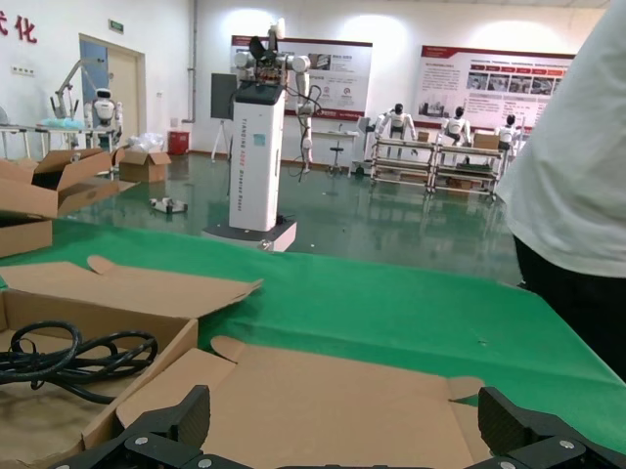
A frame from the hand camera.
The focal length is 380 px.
Prompt: Tell me the distance from the viewpoint to the flat lid at (323, 401). Report lengths in metres.
Response: 0.4

Prompt: How far is the surface at (387, 218) from me, looking through this camera? Report lengths in metres.
Response: 4.7

Prompt: From the flat lid at (323, 401), how far is the surface at (489, 224)? Report lengths in metres.
Response: 4.9

Prompt: Camera distance of the surface at (489, 224)? Report lengths in metres.
Response: 4.8

